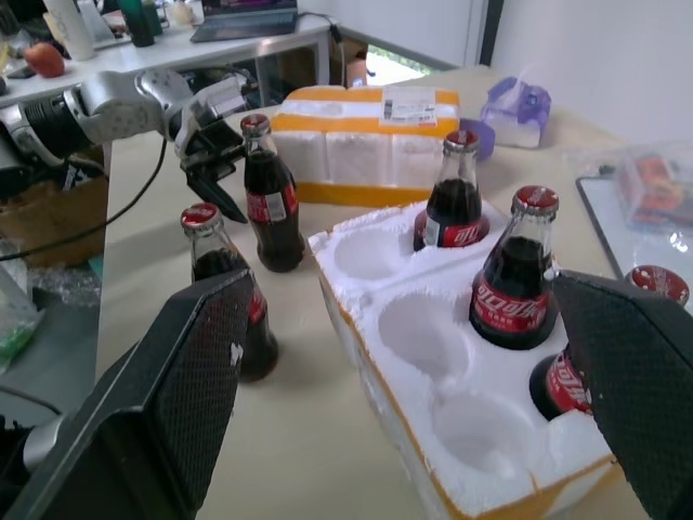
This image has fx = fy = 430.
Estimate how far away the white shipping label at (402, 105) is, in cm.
55.2
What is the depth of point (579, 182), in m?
0.568
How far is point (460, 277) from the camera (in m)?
0.334
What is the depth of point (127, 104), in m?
0.434
